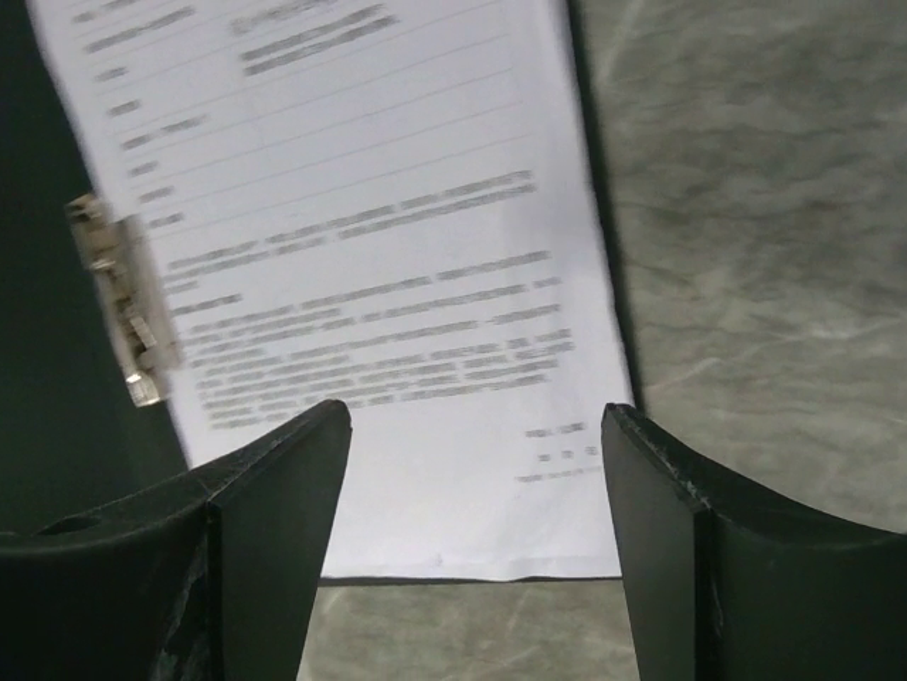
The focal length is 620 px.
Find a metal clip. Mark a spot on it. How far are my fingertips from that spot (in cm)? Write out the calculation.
Where the fingertips would meet: pixel (475, 415), depth ≈ 14.9 cm
Metal clip: pixel (114, 248), depth ≈ 27.6 cm
Forward = object depth - fingertip depth = 27.6 - 14.9 = 12.7 cm
Right of the fingertips ≈ -16.9 cm
Down from the fingertips ≈ -5.9 cm
Distance = √(forward² + right² + down²) = √(12.7² + (-16.9)² + (-5.9)²) = 21.9 cm
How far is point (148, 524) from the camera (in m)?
0.074
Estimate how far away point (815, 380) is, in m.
0.218
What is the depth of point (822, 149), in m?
0.199
